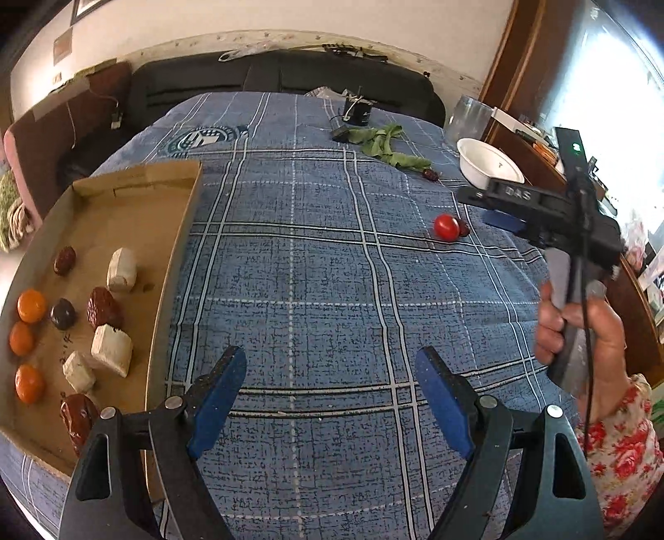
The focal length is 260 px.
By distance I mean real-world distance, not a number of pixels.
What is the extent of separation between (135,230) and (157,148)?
21.1cm

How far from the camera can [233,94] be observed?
19.21 inches

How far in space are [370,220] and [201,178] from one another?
7.43 inches

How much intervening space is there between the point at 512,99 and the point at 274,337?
1360mm

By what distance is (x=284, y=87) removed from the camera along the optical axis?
0.98 meters

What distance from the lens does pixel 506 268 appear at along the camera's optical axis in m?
0.27

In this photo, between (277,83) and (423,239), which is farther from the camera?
(277,83)

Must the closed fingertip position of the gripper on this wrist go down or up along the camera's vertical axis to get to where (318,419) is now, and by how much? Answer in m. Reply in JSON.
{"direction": "down", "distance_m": 0.055}

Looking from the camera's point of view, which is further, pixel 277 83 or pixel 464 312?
pixel 277 83

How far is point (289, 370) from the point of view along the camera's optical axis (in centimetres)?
16.3

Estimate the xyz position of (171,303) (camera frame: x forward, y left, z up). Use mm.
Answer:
(158, 115, -17)

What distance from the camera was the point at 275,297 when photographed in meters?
0.20

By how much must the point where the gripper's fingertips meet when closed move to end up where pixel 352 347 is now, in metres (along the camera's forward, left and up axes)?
(0.051, -0.016, -0.014)

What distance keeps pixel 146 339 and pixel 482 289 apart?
1.030ft

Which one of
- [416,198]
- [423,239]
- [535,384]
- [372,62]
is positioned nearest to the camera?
[535,384]

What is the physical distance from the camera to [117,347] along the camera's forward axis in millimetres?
117

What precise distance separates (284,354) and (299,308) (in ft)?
0.13

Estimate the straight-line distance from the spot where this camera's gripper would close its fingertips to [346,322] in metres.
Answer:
0.06

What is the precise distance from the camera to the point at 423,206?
1.021 ft

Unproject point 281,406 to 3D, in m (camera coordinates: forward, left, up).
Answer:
(0.147, 0.032, -0.081)

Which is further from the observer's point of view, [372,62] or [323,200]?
[372,62]

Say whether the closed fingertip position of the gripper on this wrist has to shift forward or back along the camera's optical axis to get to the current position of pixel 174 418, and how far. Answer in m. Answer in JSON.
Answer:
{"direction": "back", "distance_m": 0.070}

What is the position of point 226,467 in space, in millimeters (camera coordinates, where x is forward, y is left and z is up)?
(114, 63, -114)

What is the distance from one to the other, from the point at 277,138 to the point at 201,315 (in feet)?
1.03

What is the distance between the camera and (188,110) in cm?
41.0

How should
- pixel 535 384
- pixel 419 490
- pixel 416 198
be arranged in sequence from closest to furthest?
pixel 419 490 < pixel 535 384 < pixel 416 198

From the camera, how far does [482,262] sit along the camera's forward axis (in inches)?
10.63
